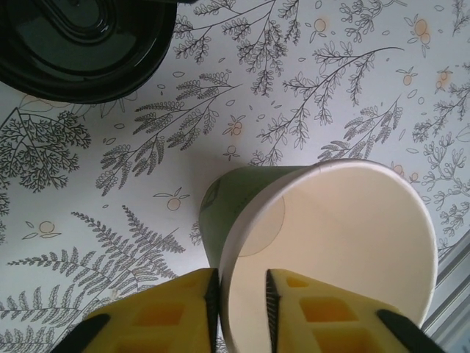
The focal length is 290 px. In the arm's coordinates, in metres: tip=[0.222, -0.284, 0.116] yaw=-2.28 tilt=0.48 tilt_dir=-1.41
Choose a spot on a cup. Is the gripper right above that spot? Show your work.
Cup: at (323, 250)
Going straight down, the gripper lands at: (196, 220)
Offset right in the image ≈ 0.062 m
Offset up in the image ≈ -0.012 m
Image right, in the arm's axes = (cos(yaw), sin(yaw)) = (cos(-2.28), sin(-2.28)) = (-0.651, -0.759)
Image up, in the arm's axes = (-sin(yaw), cos(yaw)) = (0.759, -0.651)
Move = offset right * image right + offset up * image up = 0.062 * (-0.651, -0.759) + (-0.012) * (0.759, -0.651) = (-0.049, -0.039) m
Target = tip + move = (0.222, -0.284) + (-0.049, -0.039) = (0.173, -0.323) m
Distance to move = sqrt((-0.049)^2 + (-0.039)^2) = 0.063 m
Lined up (within 0.02 m)? 0.063 >= 0.02, so no
